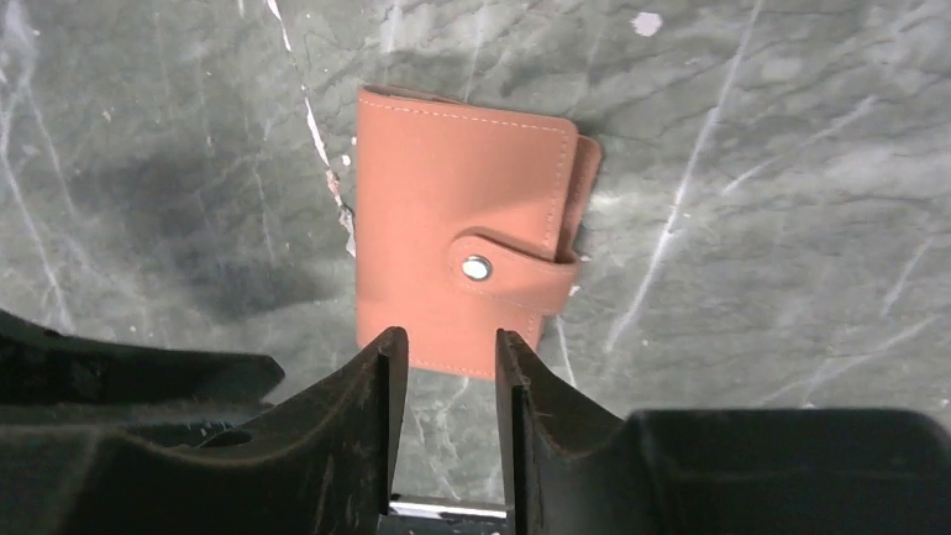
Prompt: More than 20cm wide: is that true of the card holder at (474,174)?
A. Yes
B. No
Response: B

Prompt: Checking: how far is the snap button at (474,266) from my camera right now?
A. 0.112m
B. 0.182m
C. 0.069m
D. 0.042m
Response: B

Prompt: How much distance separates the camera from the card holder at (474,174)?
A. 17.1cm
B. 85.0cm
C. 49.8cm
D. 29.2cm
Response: A

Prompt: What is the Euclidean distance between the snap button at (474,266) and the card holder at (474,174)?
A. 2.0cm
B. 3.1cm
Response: B

